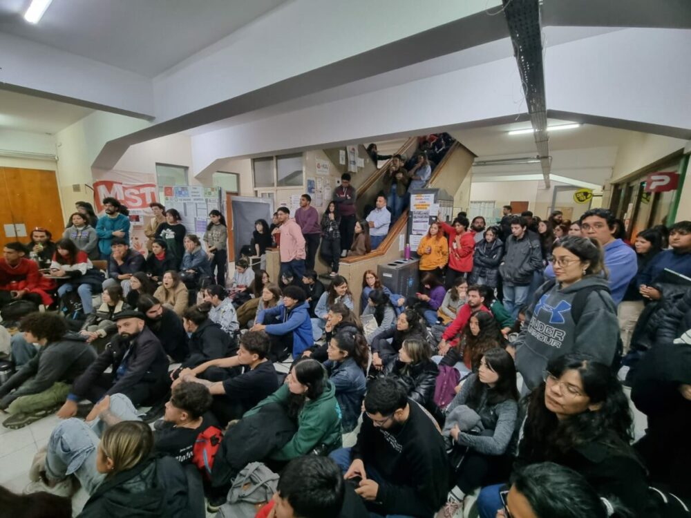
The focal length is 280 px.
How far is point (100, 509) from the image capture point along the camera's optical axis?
107 cm

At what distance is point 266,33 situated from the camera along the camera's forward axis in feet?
8.52

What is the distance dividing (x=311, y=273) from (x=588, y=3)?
368 centimetres

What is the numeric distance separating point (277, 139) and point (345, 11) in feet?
11.5

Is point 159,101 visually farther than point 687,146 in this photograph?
Yes

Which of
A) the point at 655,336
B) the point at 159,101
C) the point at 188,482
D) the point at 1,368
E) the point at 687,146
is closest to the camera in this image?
the point at 188,482

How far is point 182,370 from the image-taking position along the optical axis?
2391 mm

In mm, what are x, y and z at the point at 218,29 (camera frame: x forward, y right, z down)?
(2736, -1262, -2274)

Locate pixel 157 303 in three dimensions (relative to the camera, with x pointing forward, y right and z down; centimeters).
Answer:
(263, -179, 42)

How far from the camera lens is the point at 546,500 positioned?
76 cm

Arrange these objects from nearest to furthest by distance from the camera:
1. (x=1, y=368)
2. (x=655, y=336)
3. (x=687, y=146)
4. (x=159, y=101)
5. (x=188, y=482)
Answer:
(x=188, y=482)
(x=655, y=336)
(x=1, y=368)
(x=687, y=146)
(x=159, y=101)

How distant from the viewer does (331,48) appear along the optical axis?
2.25 meters

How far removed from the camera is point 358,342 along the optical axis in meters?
2.14

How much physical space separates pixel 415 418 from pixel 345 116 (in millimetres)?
4436

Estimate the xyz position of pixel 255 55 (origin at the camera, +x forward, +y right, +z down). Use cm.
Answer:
(272, -89, -200)

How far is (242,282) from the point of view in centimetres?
431

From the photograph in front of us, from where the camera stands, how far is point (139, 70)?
11.8ft

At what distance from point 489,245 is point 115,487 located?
422cm

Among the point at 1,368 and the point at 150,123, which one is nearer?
the point at 1,368

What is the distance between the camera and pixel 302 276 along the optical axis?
174 inches

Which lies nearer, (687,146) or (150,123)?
(687,146)

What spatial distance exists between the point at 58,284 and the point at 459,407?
5.17 metres

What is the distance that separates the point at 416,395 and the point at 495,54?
3.70 m
